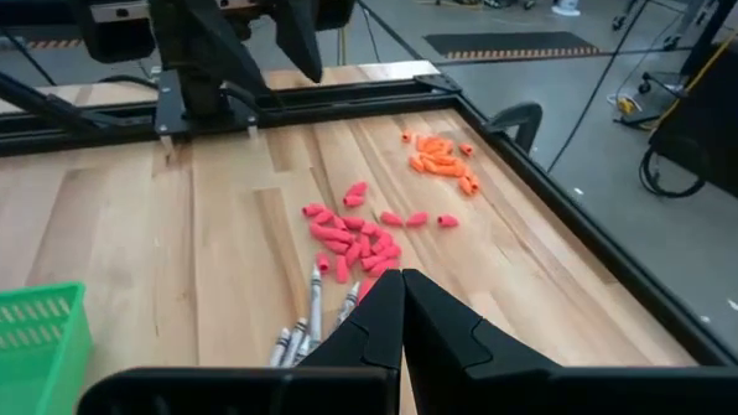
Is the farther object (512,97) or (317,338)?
(512,97)

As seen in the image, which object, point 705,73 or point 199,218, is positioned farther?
point 705,73

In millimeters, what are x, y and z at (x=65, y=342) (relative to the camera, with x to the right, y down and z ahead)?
(-190, 84, 246)

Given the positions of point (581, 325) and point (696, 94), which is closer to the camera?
point (581, 325)

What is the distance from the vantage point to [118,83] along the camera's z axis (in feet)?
2.021

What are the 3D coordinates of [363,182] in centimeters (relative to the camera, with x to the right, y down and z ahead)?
(-0.6, -2.8, 46.3)

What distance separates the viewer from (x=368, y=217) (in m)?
0.433

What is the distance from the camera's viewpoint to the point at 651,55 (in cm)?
308.2

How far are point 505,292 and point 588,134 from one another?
2226mm

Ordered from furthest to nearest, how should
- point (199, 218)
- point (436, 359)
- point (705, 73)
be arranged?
point (705, 73)
point (199, 218)
point (436, 359)

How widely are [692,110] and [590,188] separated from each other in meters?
0.556

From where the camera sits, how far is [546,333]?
13.37 inches

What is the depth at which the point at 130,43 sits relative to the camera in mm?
263

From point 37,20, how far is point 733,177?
2.476 m

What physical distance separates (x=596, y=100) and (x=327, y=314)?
278.4 cm

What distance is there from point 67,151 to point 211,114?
0.572 ft

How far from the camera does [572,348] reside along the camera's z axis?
0.330m

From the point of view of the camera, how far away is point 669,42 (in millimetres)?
3129

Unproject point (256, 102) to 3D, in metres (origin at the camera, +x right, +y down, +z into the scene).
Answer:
(-0.157, -0.147, 0.565)

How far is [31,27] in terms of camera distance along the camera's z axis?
2.525ft

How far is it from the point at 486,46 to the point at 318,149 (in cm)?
305.8

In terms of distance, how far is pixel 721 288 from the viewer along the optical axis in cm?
146.1

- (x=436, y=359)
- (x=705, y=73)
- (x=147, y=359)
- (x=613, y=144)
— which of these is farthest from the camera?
(x=613, y=144)
